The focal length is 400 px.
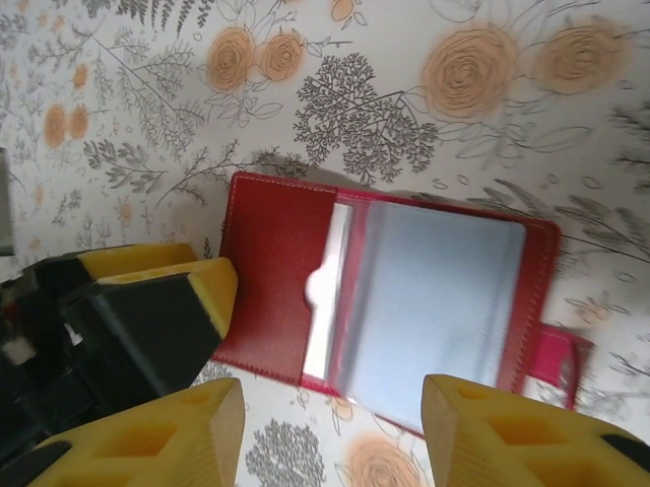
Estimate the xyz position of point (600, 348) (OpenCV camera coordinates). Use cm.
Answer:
(10.3, 4.0, 14.8)

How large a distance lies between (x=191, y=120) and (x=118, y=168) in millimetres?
87

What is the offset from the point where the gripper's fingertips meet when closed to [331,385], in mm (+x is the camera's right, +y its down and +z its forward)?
(1, 35, 103)

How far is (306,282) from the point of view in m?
0.202

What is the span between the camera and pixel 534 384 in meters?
0.158

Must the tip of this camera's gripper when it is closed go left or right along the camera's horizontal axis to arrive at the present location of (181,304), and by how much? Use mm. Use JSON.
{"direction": "left", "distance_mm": 63}

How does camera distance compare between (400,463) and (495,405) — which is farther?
(400,463)

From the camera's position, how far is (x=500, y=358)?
163 millimetres

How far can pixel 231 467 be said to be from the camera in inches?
3.32

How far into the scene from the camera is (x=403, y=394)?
0.179 m

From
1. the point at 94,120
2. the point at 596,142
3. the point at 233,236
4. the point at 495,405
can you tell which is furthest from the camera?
the point at 94,120

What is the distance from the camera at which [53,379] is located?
147 millimetres

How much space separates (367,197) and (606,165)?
0.097m

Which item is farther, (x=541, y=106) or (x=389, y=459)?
(x=389, y=459)

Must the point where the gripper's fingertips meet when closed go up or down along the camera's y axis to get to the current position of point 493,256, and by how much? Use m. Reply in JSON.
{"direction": "up", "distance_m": 0.030}

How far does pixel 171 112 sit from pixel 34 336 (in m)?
0.175

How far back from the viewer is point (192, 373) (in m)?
0.173

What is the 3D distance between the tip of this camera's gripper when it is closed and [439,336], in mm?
98

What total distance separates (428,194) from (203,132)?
0.156m

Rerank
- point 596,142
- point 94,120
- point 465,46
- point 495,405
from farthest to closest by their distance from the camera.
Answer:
1. point 94,120
2. point 465,46
3. point 596,142
4. point 495,405

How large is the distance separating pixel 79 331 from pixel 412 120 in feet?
0.544

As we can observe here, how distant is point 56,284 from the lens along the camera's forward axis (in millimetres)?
205

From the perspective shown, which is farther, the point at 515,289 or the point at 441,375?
the point at 515,289

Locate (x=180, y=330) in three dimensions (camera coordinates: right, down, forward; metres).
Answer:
(-0.063, 0.037, 0.168)

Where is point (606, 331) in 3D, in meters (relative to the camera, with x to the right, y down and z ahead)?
(0.104, 0.033, 0.147)

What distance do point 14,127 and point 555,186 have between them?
0.483m

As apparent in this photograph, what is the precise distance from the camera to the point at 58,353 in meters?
0.164
